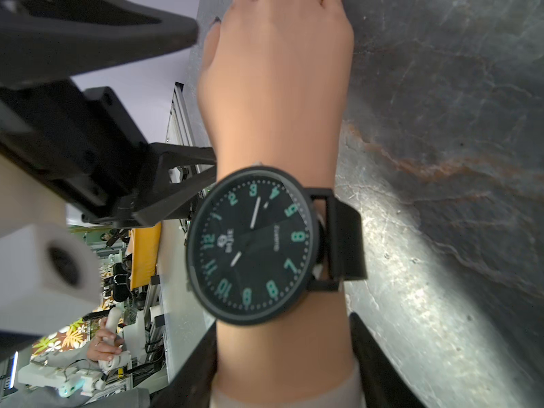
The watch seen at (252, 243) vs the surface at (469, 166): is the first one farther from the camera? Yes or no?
no
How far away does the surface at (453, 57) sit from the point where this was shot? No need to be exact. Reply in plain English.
About 10 cm from the camera.
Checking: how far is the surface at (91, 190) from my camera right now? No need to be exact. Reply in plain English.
Roughly 15 cm from the viewpoint.
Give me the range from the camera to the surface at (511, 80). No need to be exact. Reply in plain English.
Looks like 8 cm.
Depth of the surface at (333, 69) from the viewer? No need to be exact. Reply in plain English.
9 cm.
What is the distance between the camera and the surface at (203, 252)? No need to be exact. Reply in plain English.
I'd say 8 cm.
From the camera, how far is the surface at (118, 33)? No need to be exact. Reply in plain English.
Close to 9 cm.
